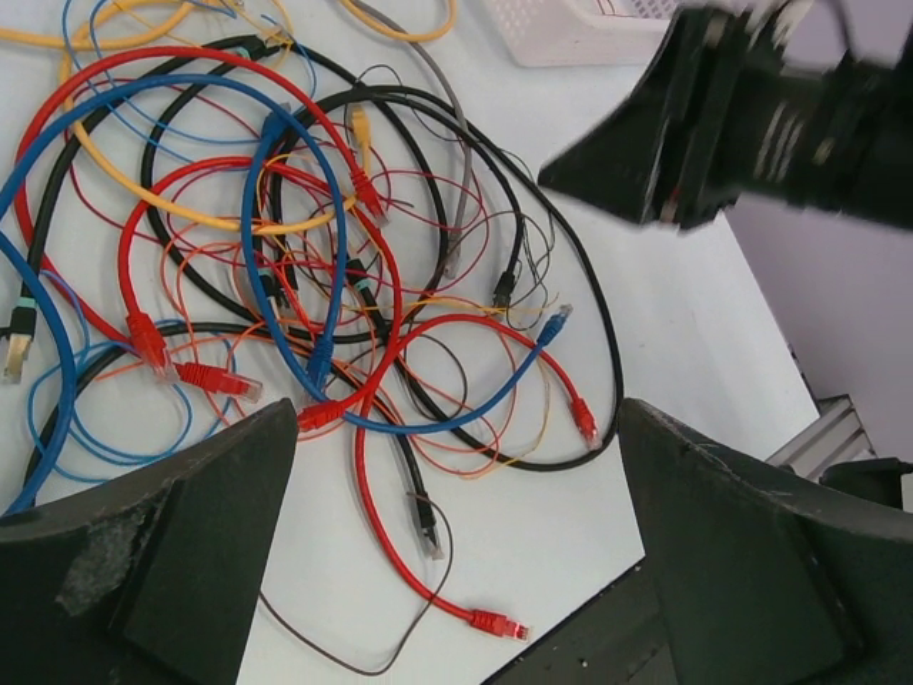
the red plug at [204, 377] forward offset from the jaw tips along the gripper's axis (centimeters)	9.9
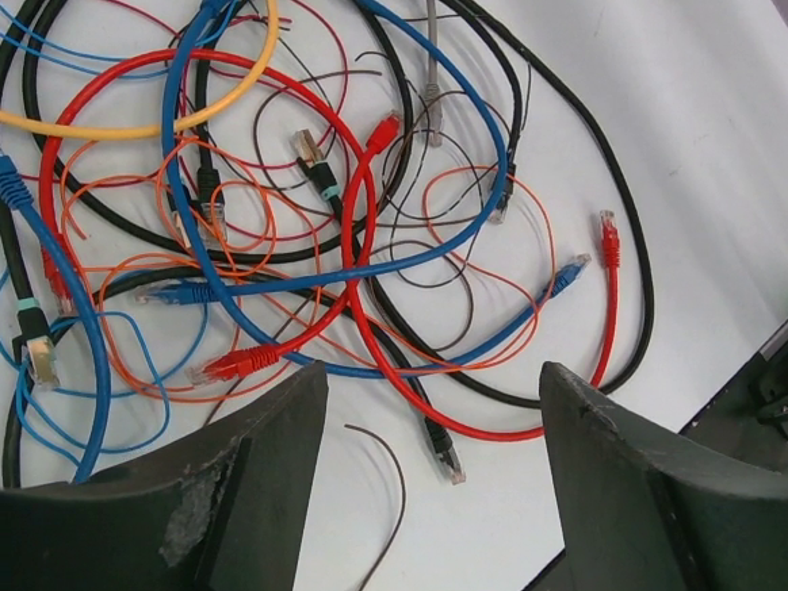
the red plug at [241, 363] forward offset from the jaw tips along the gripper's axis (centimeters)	6.6
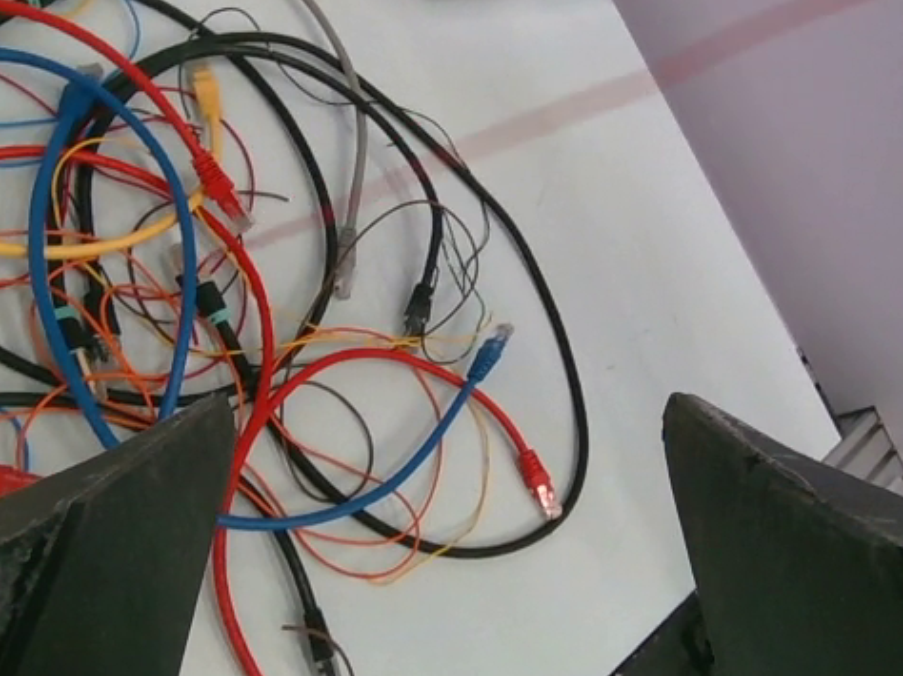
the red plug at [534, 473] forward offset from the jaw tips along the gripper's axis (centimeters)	13.9
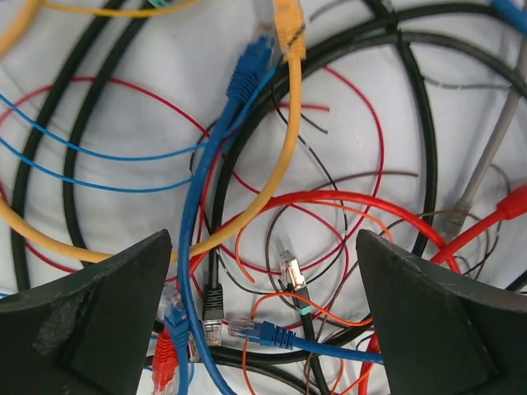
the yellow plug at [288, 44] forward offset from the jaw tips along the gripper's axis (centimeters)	7.1
